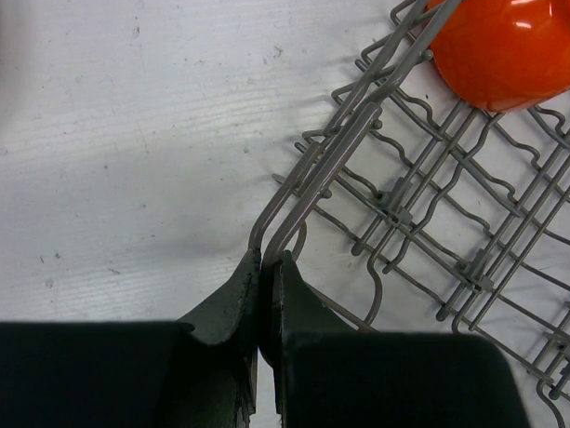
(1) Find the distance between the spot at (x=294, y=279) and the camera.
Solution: 0.104 metres.
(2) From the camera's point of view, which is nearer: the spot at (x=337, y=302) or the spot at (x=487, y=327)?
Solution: It's the spot at (x=337, y=302).
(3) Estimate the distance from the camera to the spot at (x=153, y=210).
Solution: About 0.201 metres from the camera.
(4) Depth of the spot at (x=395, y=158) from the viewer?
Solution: Around 0.223 metres.
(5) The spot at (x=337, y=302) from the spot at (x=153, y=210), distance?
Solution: That's roughly 0.141 metres.
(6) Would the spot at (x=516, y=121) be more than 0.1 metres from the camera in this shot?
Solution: yes
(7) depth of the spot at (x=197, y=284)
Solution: That's 0.213 metres.
